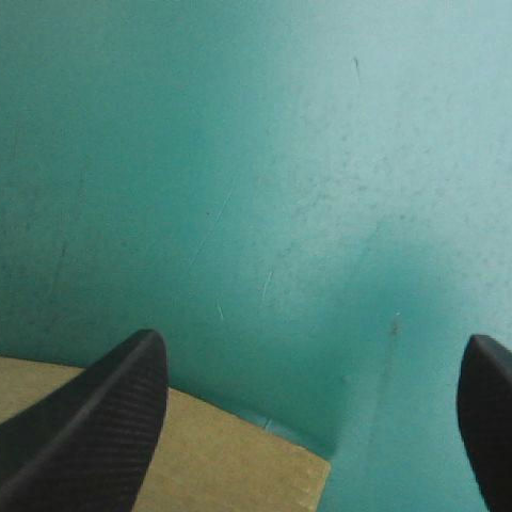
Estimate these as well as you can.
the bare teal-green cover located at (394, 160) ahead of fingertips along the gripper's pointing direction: 17.0 centimetres
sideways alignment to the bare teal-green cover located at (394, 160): 4.4 centimetres right
